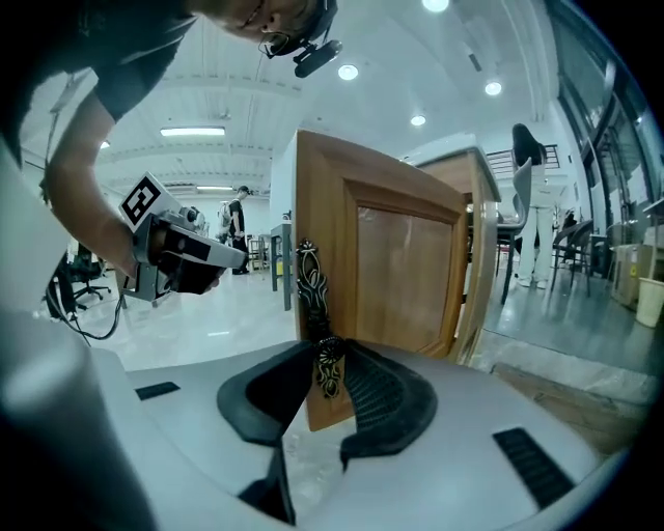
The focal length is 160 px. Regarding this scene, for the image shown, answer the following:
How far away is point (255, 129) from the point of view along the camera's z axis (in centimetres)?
220.3

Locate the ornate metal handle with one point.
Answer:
(308, 286)

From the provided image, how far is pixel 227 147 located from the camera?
8.277ft

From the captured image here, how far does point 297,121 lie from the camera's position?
6.433 ft

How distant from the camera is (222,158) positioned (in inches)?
111.30

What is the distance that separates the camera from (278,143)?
2.547 m

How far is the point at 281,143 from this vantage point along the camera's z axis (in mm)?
2525

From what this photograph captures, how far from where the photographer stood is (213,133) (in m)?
1.997

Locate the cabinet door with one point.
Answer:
[406, 271]
